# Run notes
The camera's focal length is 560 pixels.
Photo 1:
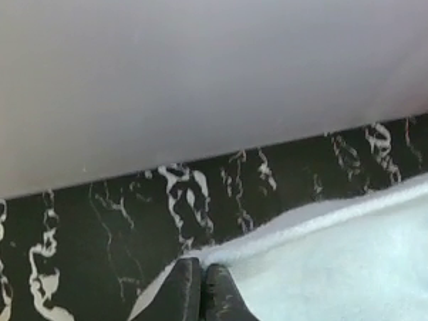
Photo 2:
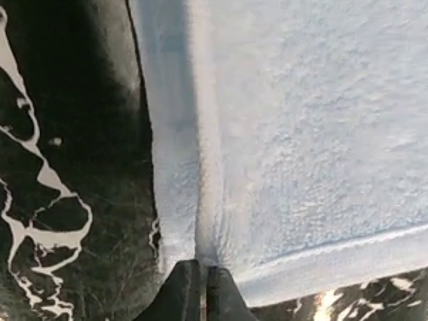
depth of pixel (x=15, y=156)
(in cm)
around 15.6 centimetres
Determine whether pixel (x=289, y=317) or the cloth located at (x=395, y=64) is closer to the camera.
the cloth located at (x=395, y=64)
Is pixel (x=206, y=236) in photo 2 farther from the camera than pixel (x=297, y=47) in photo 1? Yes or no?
no
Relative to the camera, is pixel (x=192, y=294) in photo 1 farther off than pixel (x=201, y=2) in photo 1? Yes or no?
no
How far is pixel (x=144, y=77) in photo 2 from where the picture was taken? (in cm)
around 15.7 centimetres
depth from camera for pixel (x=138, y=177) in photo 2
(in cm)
around 17.1 centimetres
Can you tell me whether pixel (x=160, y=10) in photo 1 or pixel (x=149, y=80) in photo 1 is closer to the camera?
pixel (x=160, y=10) in photo 1
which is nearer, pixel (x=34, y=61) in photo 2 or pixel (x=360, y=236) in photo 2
pixel (x=34, y=61) in photo 2
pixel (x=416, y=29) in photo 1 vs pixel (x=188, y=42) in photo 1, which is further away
pixel (x=416, y=29) in photo 1
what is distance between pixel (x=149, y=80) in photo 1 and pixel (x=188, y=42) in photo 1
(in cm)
around 4.0 centimetres
